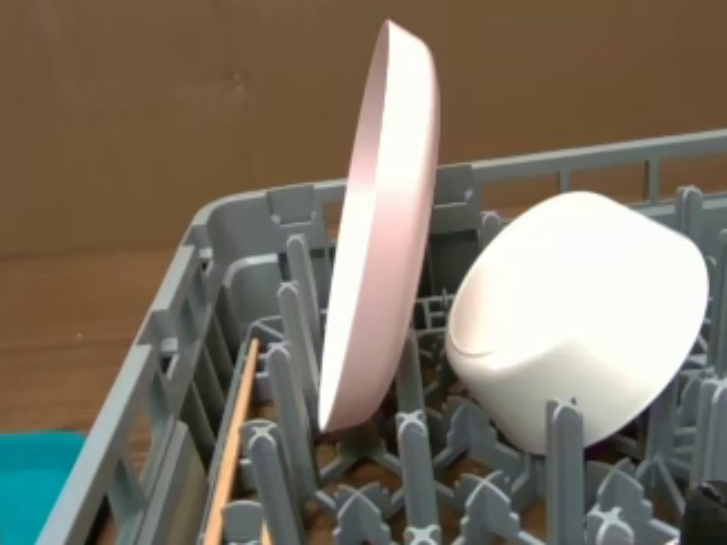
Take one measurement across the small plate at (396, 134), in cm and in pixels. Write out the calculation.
Physical span ≈ 14.8 cm
Edge pixels: (351, 423), (415, 39)
Apparent span = √((415 - 351)² + (423 - 39)²) = 389 px
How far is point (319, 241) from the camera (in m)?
0.45
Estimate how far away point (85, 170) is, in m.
0.64
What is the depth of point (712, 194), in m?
0.42
